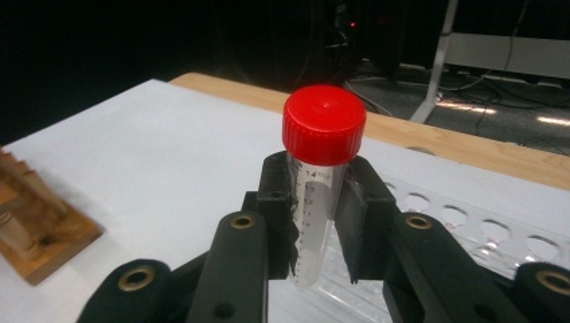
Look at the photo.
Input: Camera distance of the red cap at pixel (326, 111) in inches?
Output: ~2.4 in.
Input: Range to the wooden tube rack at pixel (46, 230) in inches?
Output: ~11.4 in.
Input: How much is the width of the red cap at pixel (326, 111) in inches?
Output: ~0.6 in.
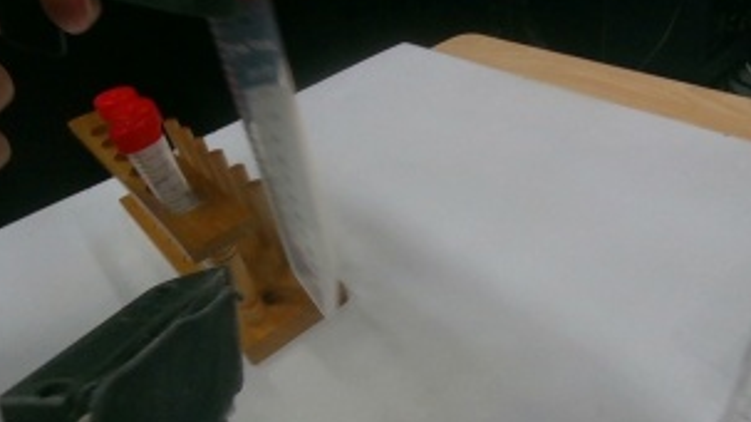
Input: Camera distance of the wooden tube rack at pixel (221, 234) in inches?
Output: ~10.0 in.
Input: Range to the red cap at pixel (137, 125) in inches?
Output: ~9.8 in.
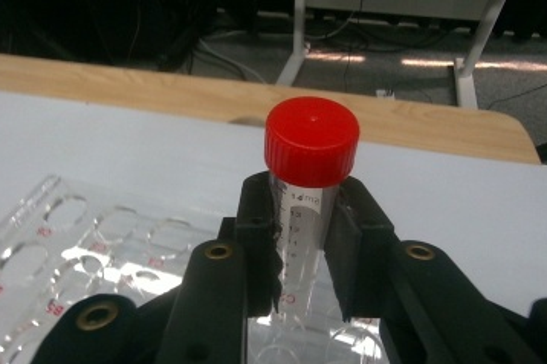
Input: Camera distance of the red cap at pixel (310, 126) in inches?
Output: ~2.4 in.
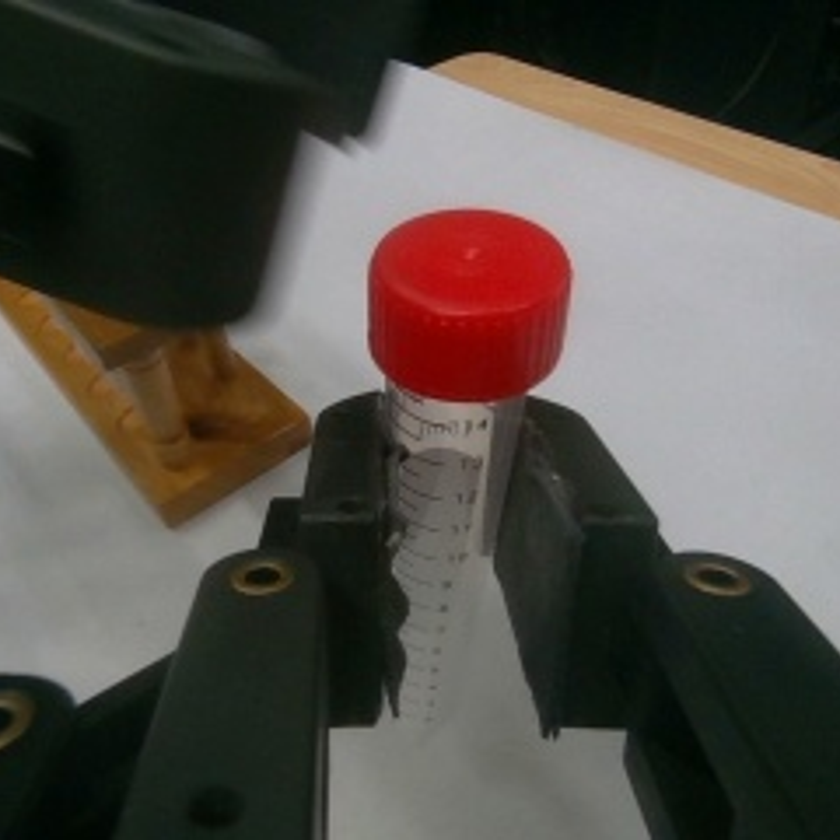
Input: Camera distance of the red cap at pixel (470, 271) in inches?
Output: ~2.5 in.
